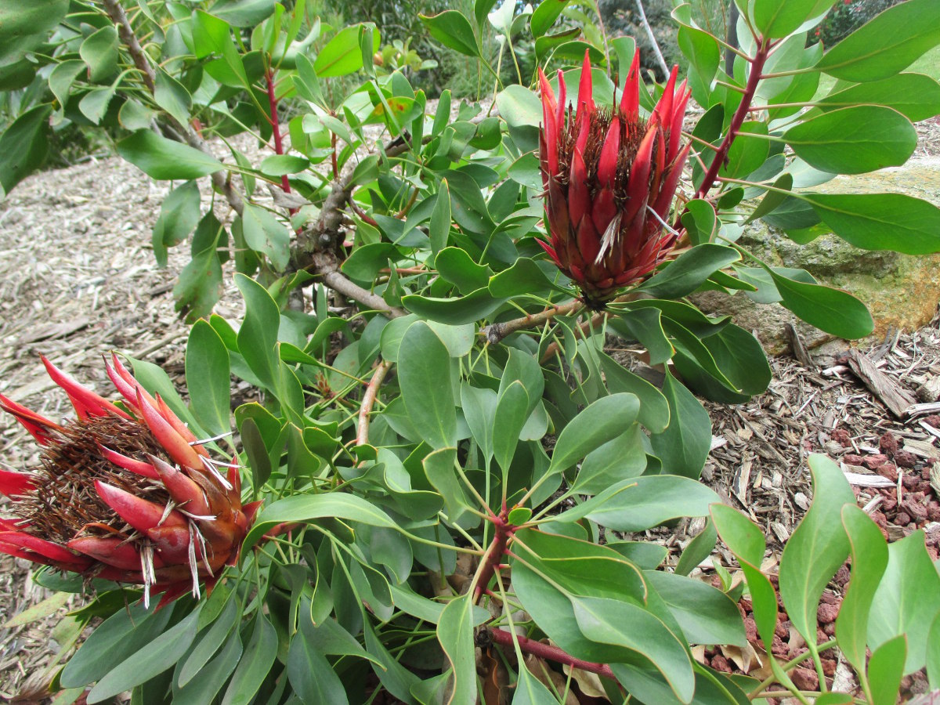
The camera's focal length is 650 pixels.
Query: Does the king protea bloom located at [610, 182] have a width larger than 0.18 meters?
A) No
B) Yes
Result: A) No
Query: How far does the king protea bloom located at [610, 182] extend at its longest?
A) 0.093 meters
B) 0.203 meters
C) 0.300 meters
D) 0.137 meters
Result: D) 0.137 meters
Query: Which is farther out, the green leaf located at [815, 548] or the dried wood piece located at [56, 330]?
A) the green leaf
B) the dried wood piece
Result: B) the dried wood piece
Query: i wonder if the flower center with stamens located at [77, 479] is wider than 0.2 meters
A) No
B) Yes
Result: A) No
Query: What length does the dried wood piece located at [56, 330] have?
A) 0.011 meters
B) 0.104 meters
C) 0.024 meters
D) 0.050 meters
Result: B) 0.104 meters
